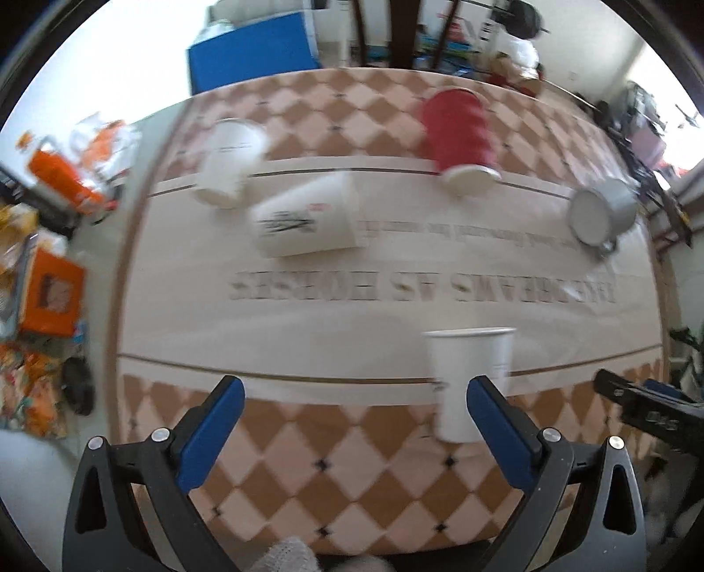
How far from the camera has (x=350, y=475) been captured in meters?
0.219

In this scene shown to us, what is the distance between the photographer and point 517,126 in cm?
31.6

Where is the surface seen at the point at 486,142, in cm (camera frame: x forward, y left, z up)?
(22.8, -14.1, 16.6)

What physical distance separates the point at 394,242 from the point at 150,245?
31.3cm

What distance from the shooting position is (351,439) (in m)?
0.228

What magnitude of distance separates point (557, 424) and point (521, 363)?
0.325ft

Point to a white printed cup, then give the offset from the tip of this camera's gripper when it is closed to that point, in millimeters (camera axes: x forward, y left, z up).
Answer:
[308, 220], offset (82, 37, 99)

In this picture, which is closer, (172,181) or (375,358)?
(375,358)

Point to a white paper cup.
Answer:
[464, 378]

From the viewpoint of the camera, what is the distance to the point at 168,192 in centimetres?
29.9

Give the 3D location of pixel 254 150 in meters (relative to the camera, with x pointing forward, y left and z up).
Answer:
(0.259, 0.113, 0.168)

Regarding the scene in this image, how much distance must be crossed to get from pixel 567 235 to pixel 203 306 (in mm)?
457

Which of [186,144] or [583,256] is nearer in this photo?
[583,256]

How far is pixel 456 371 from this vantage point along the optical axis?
18.9 centimetres

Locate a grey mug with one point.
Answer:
(600, 210)

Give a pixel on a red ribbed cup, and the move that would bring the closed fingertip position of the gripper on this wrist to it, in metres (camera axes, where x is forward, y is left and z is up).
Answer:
[460, 141], offset (0.098, -0.110, 0.196)

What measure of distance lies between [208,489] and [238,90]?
1.988 ft

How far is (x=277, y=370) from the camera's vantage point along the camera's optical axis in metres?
0.244

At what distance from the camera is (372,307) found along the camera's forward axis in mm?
256

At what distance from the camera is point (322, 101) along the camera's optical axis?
1.071ft

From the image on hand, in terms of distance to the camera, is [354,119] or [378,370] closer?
[378,370]
